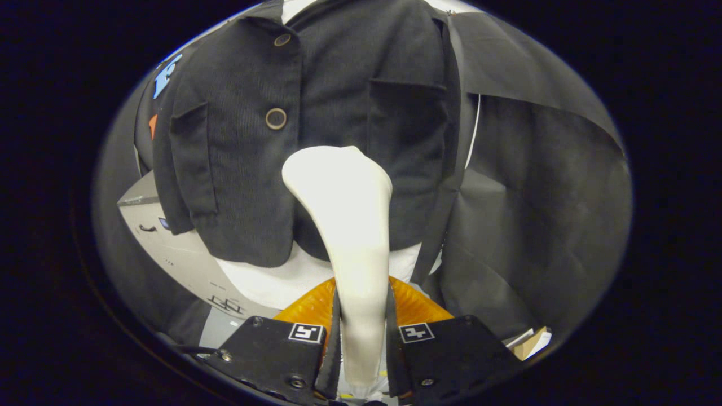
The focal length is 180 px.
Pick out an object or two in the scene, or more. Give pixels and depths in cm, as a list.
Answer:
- dark buttoned jacket (316, 113): 15.0 cm
- cream garment steamer (347, 225): 12.2 cm

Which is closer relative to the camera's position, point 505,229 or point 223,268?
point 223,268

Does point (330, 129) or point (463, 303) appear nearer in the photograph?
point (330, 129)

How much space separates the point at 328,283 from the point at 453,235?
0.846 metres

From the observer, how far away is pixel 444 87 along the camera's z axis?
0.158 metres

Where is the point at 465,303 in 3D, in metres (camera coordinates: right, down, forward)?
(0.564, 0.639, 0.764)

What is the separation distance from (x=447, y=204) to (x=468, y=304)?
0.678m

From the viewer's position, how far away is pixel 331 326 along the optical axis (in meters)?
0.072

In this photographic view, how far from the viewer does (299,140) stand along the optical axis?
16.0 centimetres

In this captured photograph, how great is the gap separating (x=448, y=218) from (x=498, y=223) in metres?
0.272

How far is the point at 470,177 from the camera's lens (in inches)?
27.26

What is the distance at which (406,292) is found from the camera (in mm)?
109

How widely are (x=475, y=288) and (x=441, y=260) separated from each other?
11.82 inches

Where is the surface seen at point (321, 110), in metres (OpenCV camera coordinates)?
(-0.043, -0.105, 0.150)

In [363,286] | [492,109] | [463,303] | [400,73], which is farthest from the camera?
[463,303]

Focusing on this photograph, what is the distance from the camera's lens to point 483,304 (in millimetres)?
649

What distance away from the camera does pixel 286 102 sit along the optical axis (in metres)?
0.136

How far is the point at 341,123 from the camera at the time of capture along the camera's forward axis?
161 millimetres
